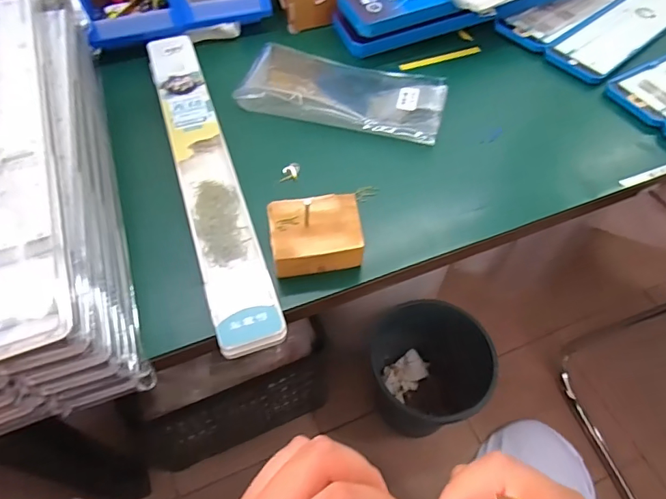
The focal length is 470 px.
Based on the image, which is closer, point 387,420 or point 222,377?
point 222,377

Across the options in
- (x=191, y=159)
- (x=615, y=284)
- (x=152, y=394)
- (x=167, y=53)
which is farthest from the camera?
(x=615, y=284)

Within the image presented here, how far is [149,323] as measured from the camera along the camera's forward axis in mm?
483

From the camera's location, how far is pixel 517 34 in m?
0.660

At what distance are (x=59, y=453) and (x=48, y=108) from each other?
0.560m

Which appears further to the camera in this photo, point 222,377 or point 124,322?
point 222,377

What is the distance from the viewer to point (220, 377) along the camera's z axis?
2.758ft

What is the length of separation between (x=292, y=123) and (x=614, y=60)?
44.6cm

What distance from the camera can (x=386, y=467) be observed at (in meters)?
1.031

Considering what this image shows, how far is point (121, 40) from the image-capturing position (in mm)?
622

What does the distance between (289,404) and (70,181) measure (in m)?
0.755

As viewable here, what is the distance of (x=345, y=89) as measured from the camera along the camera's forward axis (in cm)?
60.7

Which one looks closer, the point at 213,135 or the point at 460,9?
the point at 213,135

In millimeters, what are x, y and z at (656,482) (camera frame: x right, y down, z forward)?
(646, 466, 948)

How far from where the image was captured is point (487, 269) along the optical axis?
119.8 centimetres

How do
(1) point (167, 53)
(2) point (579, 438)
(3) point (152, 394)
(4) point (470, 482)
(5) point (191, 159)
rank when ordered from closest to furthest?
(4) point (470, 482) < (5) point (191, 159) < (1) point (167, 53) < (3) point (152, 394) < (2) point (579, 438)

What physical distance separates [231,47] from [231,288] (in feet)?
1.256

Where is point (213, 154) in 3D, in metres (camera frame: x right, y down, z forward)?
(-0.133, -0.105, 0.524)

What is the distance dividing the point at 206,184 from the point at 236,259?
9.9 centimetres

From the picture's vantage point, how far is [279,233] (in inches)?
17.20

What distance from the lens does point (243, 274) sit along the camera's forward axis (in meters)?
0.451

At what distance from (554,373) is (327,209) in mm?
854

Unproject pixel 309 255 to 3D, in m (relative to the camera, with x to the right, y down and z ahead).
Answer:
(-0.021, 0.005, 0.427)
